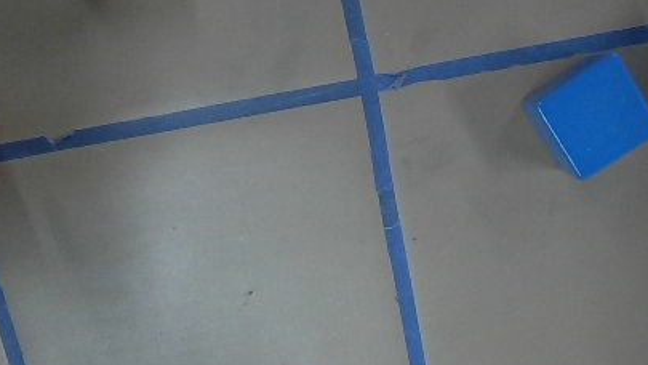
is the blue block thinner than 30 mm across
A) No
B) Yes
A
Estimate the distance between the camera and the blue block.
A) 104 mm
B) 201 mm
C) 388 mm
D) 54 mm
C
